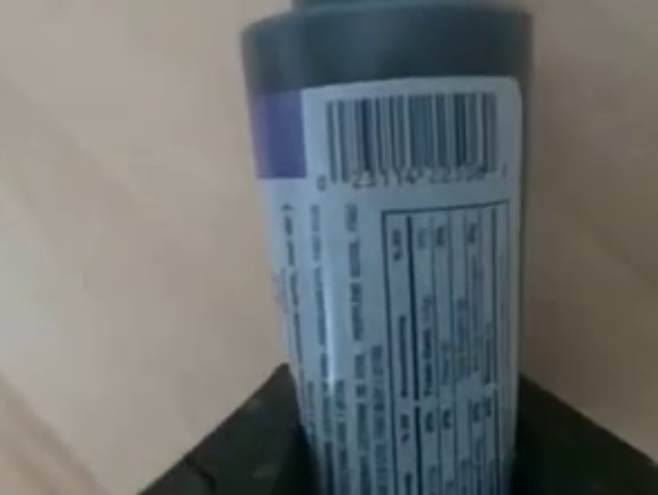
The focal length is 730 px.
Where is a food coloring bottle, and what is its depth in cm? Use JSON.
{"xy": [388, 339], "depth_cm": 7.6}
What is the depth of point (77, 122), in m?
0.112
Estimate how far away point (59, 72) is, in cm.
11.2
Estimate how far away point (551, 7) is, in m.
0.089
